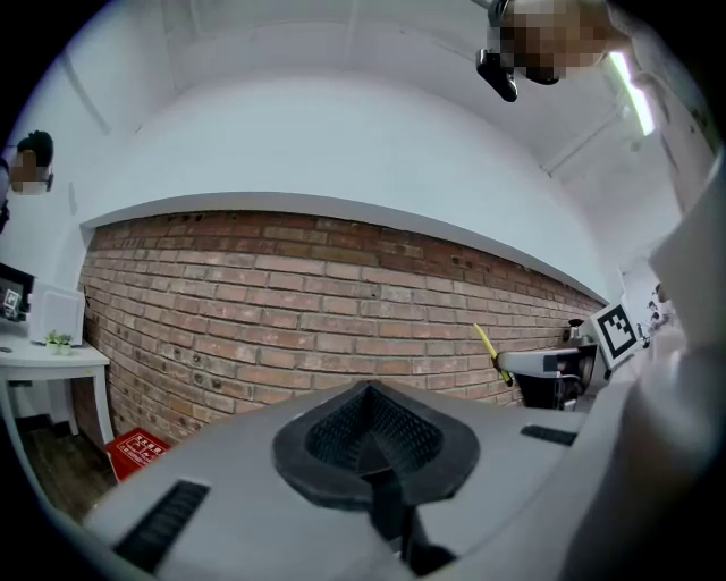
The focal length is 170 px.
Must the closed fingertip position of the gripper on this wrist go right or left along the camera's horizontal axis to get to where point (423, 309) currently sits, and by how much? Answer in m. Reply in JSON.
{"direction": "right", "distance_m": 0.196}

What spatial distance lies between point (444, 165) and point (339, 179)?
474 mm

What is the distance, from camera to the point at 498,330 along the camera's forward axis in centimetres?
62.4

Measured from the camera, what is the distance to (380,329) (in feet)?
1.76

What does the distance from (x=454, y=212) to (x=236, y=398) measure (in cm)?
94.4

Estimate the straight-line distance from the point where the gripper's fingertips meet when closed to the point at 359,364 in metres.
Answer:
0.42

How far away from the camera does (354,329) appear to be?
521mm

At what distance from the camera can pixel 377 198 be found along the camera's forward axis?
483 millimetres

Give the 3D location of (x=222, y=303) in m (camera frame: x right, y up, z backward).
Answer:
(-0.462, -0.037, -0.461)

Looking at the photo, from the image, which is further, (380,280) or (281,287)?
(380,280)

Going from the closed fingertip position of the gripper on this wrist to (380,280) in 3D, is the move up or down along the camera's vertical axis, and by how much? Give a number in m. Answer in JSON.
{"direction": "up", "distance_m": 0.092}

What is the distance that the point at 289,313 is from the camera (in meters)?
0.50

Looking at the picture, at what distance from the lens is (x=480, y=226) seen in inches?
21.55

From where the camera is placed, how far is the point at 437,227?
1.804 ft

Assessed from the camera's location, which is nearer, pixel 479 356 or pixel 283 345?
pixel 283 345

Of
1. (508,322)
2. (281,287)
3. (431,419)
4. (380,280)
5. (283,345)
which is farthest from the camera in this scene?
(508,322)

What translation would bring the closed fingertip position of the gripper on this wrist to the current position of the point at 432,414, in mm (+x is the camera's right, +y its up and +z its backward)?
(23, -2, 45)

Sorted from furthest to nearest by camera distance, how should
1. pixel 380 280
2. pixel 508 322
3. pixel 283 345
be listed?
1. pixel 508 322
2. pixel 380 280
3. pixel 283 345

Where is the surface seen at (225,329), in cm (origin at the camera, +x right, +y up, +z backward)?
(-44.2, -11.8, -44.4)

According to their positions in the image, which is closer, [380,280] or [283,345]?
[283,345]

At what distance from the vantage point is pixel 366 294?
55.6 centimetres

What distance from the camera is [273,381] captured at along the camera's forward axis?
43.9 cm

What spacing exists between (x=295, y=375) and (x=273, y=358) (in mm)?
82

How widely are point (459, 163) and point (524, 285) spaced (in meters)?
0.71

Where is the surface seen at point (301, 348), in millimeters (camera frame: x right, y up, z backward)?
(-192, -170, -479)

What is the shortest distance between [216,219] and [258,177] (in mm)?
271

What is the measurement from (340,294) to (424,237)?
0.41 metres
